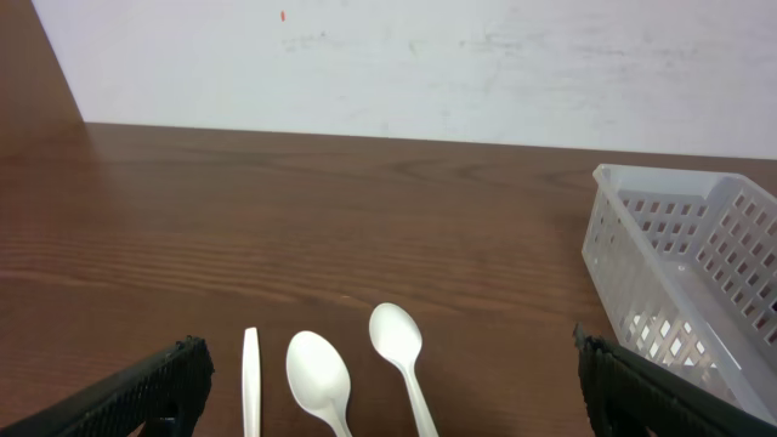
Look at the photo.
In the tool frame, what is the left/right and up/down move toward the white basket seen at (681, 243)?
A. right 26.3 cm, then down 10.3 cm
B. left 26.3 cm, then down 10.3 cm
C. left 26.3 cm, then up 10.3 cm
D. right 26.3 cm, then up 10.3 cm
A
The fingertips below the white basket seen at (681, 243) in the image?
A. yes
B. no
A
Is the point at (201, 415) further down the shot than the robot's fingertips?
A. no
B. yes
B
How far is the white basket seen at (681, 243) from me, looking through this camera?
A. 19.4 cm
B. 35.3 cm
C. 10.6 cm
B
